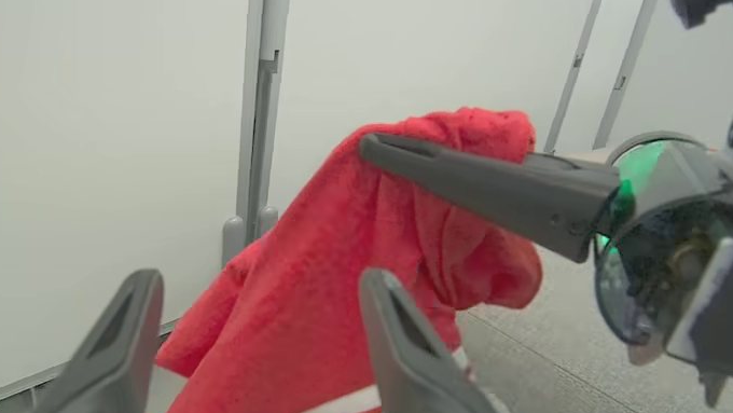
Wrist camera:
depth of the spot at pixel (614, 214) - 0.153 m
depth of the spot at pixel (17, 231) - 0.574 m
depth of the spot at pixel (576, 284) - 0.532 m
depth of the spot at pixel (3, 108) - 0.523 m
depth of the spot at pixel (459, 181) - 0.171 m
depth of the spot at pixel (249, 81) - 0.779 m
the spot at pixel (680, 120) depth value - 1.382 m
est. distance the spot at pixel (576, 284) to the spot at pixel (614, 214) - 0.407 m
